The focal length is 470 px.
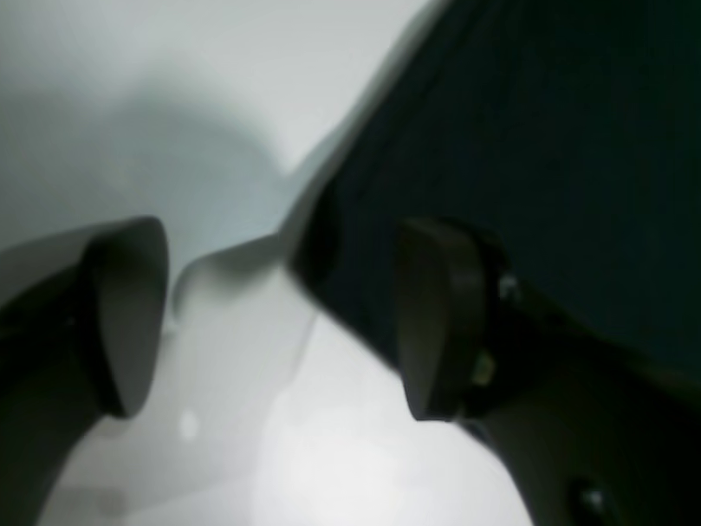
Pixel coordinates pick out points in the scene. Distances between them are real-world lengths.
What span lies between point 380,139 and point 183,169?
63 millimetres

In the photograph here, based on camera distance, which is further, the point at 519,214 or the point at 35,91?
the point at 519,214

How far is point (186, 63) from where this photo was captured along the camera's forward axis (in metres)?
0.12

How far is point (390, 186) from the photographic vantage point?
5.96 inches

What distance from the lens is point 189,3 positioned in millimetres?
118

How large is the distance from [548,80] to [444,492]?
0.478 ft

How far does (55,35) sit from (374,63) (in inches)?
3.56

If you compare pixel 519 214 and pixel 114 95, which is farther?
pixel 519 214

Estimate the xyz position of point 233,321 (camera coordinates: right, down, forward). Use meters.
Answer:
(-0.032, 0.016, 0.126)

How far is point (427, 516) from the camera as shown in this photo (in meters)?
0.16

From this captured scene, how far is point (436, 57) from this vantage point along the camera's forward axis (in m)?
0.16

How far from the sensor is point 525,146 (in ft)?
0.54

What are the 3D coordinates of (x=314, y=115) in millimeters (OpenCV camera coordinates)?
(-11, -44, 138)

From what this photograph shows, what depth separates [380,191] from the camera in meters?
0.15

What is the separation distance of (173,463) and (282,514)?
0.04 metres

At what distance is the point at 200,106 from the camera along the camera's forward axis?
0.12 m

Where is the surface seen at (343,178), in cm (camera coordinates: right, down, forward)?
(-0.3, -2.6, 14.3)

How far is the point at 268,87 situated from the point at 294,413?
0.09m

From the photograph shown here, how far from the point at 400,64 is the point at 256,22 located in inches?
1.93

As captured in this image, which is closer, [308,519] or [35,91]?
[35,91]

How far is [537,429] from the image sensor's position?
0.08 meters
